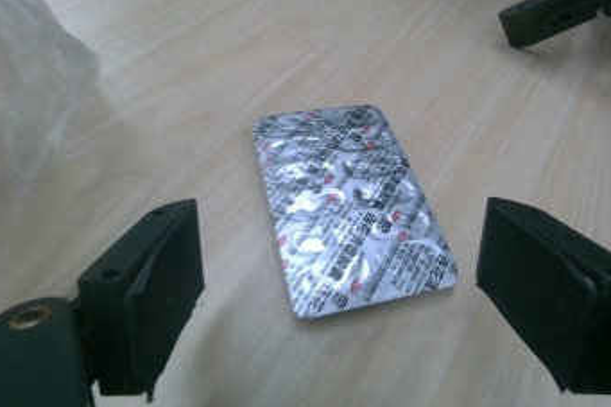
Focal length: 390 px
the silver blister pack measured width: 5.6 centimeters
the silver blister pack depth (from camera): 14.0 centimeters
